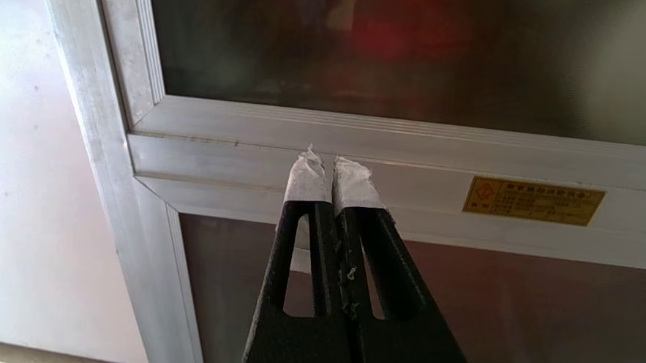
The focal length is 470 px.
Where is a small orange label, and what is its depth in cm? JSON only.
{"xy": [533, 200], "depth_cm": 34.8}
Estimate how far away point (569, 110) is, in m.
0.314
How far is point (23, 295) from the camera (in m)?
0.931
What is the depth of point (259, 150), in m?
0.357
